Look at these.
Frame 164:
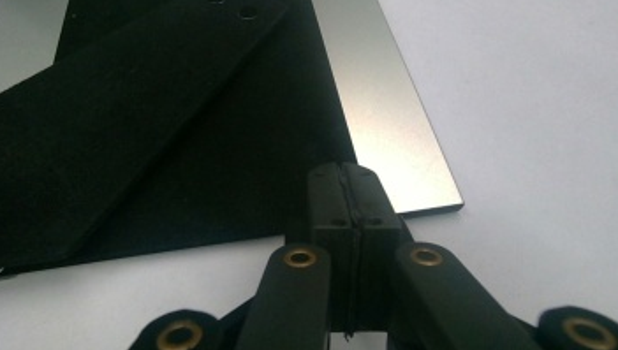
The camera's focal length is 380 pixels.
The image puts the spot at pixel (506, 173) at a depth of 5.0 inches.
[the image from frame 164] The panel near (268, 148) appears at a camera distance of 4.3 inches.
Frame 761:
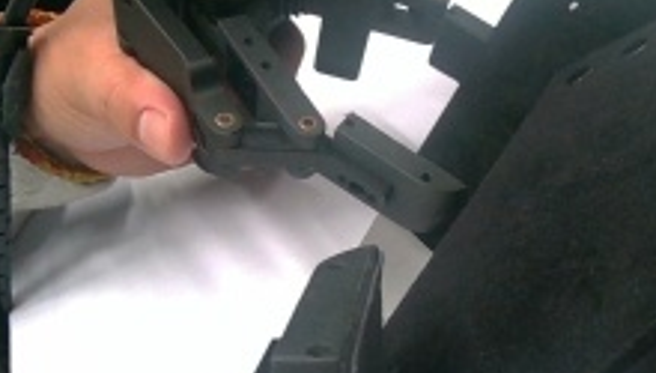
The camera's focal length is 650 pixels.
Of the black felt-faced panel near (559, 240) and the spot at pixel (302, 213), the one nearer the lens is the black felt-faced panel near (559, 240).
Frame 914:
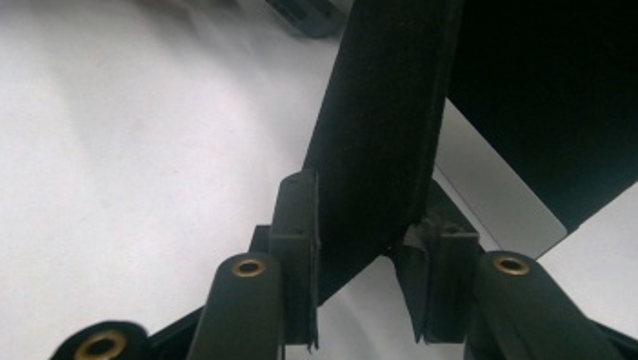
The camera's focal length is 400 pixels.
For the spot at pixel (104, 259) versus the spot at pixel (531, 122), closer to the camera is the spot at pixel (531, 122).
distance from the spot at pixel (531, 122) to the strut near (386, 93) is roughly 2.4 inches
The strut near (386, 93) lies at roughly 3.2 inches from the camera.
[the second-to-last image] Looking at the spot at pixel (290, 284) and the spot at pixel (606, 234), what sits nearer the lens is the spot at pixel (606, 234).
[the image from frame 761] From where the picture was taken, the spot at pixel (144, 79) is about 8.7 inches away.
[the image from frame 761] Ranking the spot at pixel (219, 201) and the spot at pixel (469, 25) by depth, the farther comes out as the spot at pixel (219, 201).
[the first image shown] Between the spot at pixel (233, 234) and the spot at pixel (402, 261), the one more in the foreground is the spot at pixel (402, 261).
